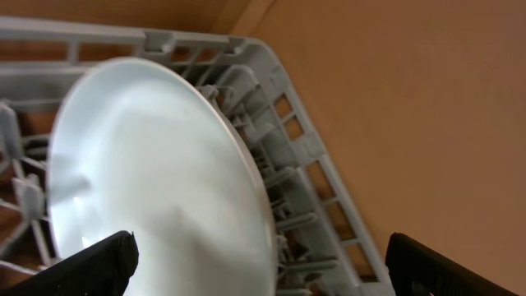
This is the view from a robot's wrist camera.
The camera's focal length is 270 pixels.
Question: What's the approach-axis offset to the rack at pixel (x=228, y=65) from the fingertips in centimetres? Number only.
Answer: 27.9

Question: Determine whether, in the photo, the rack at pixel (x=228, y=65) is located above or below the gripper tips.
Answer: above

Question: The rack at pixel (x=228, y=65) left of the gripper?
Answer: yes

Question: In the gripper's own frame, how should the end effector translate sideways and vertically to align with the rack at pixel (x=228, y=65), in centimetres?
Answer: left 4.2, up 2.5

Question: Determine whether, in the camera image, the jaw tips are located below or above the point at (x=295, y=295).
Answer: above

